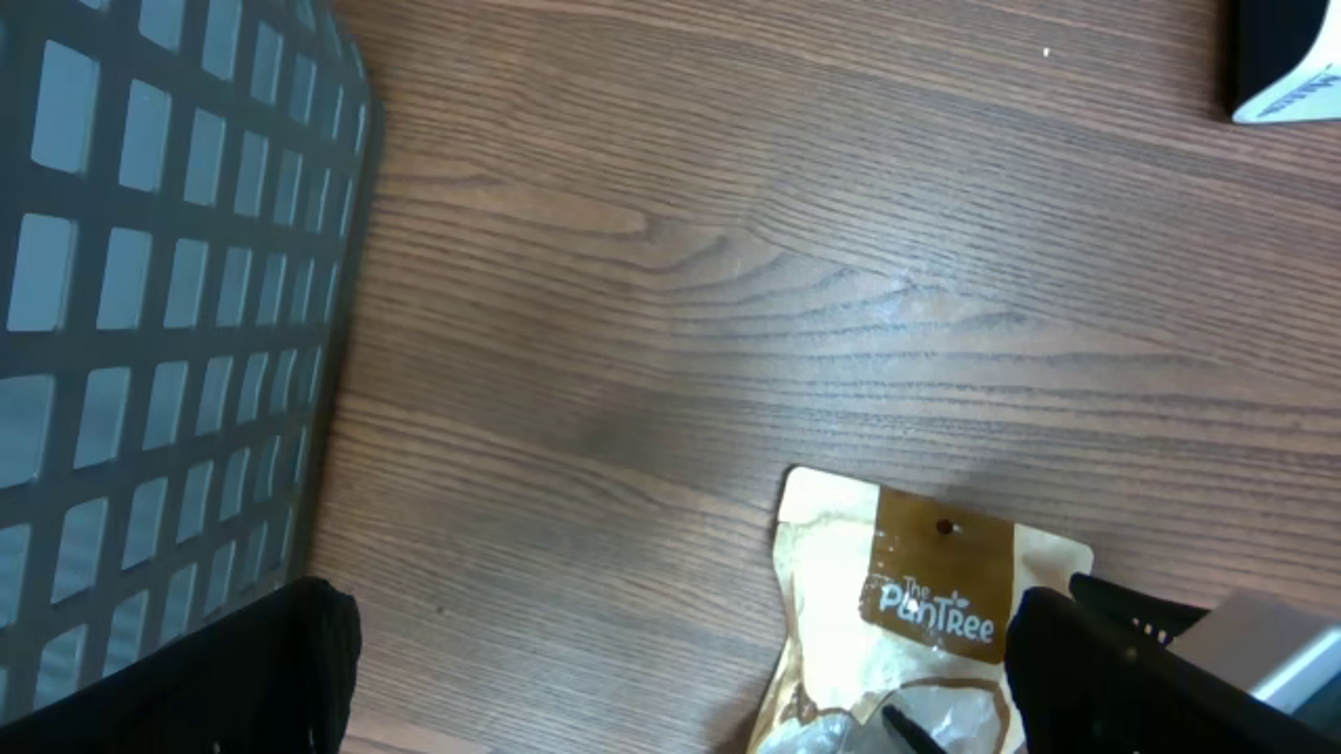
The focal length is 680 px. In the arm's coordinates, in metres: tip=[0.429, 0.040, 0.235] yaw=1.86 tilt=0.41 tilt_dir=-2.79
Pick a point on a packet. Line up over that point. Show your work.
Packet: at (906, 568)
Where the gripper would land: (684, 424)
Offset right in the picture ≈ 0.107 m
Offset up in the picture ≈ -0.067 m
Picture right, in the arm's axes = (cos(yaw), sin(yaw)) = (cos(1.86), sin(1.86)) = (-0.285, 0.958)
Picture up, in the arm's axes = (-sin(yaw), cos(yaw)) = (-0.958, -0.285)
Move = offset right × picture right + offset up × picture up = 0.107 × (-0.285, 0.958) + (-0.067) × (-0.958, -0.285) = (0.034, 0.122) m
Goal = tip + move = (0.429, 0.040) + (0.034, 0.122) = (0.463, 0.162) m
Length of the move = √(0.034² + 0.122²) = 0.127 m
Lined up already (within 0.02 m)? 0.127 ≥ 0.02, so no
